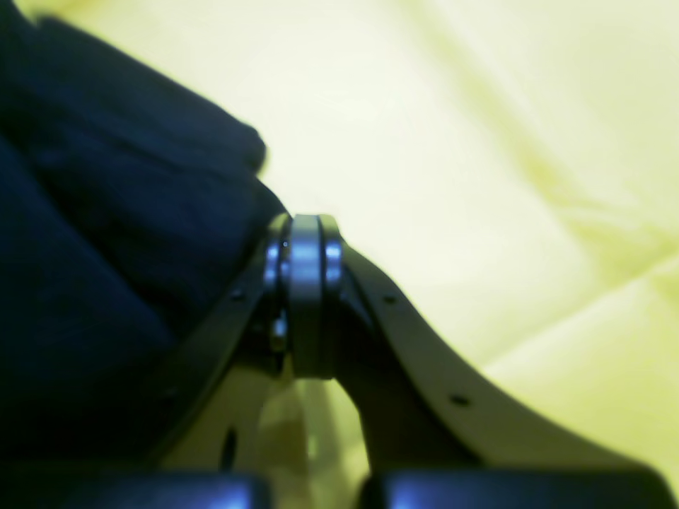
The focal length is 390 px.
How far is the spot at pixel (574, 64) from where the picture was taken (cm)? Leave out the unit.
18.4
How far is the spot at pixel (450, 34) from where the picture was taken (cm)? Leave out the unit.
18.2
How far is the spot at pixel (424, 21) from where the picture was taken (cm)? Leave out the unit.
18.2
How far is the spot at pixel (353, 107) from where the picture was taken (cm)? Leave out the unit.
17.3
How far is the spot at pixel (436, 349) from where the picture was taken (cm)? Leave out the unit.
6.9
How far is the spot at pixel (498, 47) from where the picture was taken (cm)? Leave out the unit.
18.3
